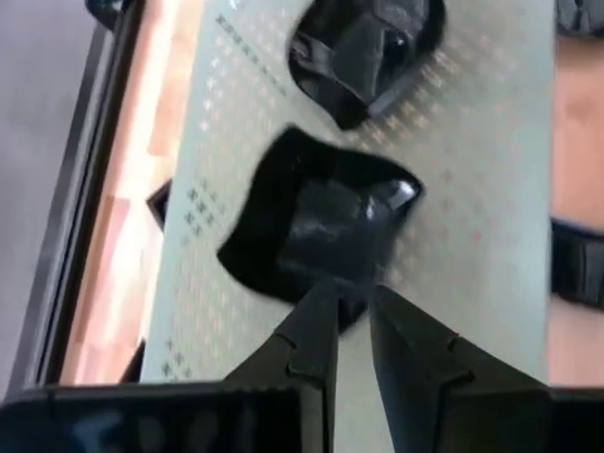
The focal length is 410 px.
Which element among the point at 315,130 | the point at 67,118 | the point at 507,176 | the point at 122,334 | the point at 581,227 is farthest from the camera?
the point at 67,118

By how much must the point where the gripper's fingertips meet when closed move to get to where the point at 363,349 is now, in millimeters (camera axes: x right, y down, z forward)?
(18, 46, 107)

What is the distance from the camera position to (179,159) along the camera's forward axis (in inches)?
11.05

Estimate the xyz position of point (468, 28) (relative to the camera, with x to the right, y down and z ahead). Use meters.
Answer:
(0.095, -0.113, 0.227)

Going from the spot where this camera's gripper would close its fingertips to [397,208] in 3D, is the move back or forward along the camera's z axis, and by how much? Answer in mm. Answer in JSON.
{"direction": "forward", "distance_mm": 96}

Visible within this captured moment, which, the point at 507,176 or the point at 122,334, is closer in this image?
the point at 507,176

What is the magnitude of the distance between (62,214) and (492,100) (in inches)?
72.15

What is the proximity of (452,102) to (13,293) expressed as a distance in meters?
1.990

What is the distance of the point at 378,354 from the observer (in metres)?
0.091

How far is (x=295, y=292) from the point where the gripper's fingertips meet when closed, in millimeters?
102

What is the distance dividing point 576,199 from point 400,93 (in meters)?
0.210

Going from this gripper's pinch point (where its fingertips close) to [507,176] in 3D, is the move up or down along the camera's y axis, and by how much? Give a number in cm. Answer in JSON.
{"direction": "up", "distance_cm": 4.6}

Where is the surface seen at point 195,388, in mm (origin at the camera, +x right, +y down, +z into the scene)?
(-10, 15, 37)

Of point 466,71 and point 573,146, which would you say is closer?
point 466,71

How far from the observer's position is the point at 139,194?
48.1 cm

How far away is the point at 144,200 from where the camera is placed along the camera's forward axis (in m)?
0.477

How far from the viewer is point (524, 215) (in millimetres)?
200

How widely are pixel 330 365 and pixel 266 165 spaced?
16.0 cm

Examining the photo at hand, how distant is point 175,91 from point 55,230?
1.482 meters

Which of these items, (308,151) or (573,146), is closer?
(308,151)

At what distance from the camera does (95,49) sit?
5.875 feet

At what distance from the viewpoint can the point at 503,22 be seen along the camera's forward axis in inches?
8.67

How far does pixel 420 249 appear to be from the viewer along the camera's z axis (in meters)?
0.216

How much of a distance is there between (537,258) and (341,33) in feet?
0.517

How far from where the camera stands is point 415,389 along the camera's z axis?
6.8 cm

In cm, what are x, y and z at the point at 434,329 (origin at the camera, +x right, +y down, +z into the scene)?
(2.6, 2.0, 7.7)

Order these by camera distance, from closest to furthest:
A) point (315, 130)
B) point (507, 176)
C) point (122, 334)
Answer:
1. point (507, 176)
2. point (315, 130)
3. point (122, 334)
